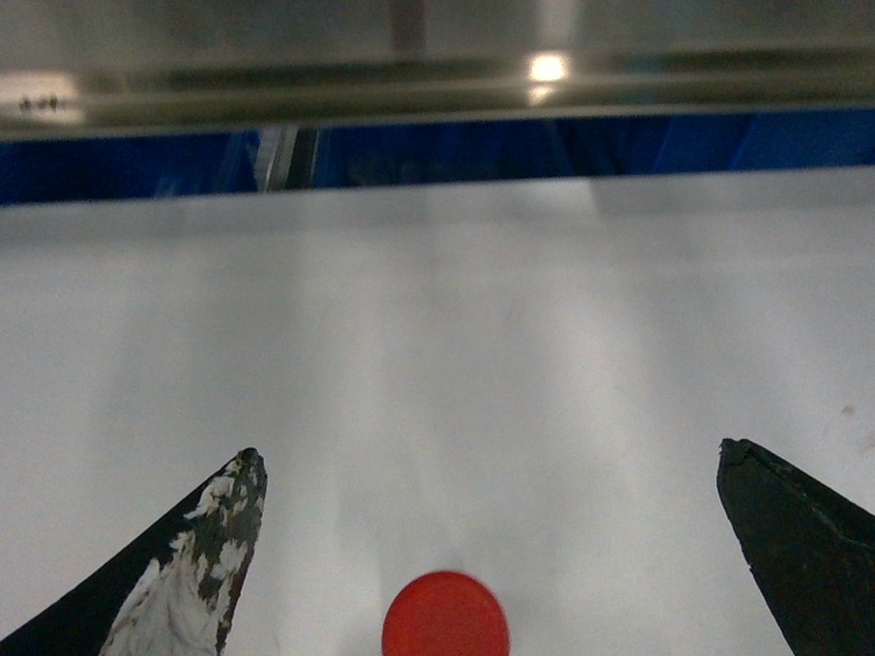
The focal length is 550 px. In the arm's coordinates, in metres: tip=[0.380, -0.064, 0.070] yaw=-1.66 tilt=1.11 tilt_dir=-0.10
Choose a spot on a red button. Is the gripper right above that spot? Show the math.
Red button: pixel (445, 614)
Spot straight below the gripper: (470, 598)
Offset right in the picture ≈ -0.010 m
Offset up in the picture ≈ -0.015 m
Picture right, in the arm's axes = (cos(yaw), sin(yaw)) = (cos(-1.66), sin(-1.66)) = (-0.089, -0.996)
Picture up, in the arm's axes = (-sin(yaw), cos(yaw)) = (0.996, -0.089)
Move = offset right · picture right + offset up · picture up = -0.010 · (-0.089, -0.996) + (-0.015) · (0.996, -0.089) = (-0.014, 0.011) m
New position = tip + move = (0.380, -0.064) + (-0.014, 0.011) = (0.366, -0.053) m
Distance to move = √((-0.014)² + 0.011²) = 0.018 m
Lined up (within 0.02 m)? 0.018 < 0.02, so yes
